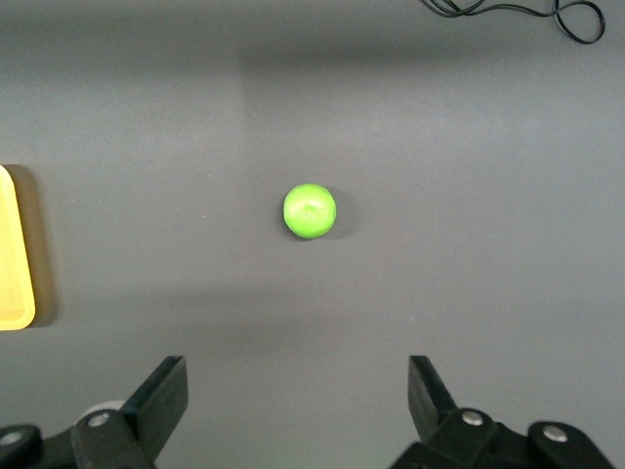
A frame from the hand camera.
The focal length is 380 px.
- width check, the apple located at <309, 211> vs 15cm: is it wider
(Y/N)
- N
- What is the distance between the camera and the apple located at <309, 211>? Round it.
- about 52cm
